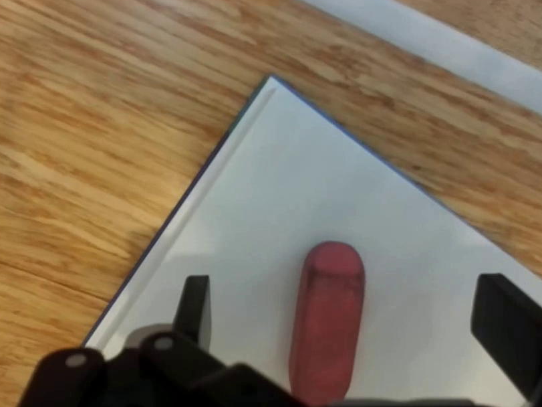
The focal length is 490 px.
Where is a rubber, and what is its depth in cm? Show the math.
Location: (329, 324)
Edge pixels: (294, 320), (359, 329)
Size in pixels = sqrt((359 - 294)**2 + (329 - 320)**2) = 66 px
Physical size ~ 2.2 cm
Depth = focal length * physical size / size in pixels = 490 * 2.2 / 66 = 16.3 cm
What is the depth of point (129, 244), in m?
0.198
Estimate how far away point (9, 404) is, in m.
0.209
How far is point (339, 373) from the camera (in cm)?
16.8
